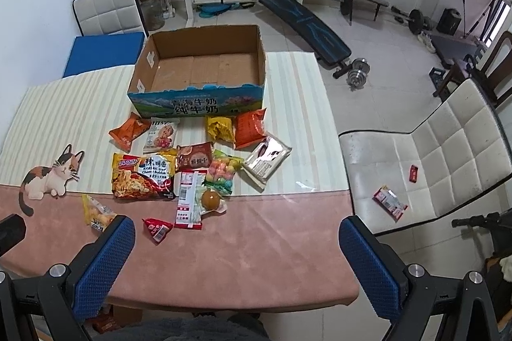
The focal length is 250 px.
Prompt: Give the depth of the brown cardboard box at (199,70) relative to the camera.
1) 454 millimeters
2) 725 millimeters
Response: 2)

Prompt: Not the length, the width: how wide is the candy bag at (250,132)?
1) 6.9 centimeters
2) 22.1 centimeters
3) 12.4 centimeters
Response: 1)

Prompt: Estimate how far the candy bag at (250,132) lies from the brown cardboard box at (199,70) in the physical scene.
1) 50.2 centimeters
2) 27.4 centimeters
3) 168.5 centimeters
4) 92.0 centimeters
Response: 2)

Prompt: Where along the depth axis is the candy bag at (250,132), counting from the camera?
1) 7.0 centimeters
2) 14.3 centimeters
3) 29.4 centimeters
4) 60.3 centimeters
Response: 4)

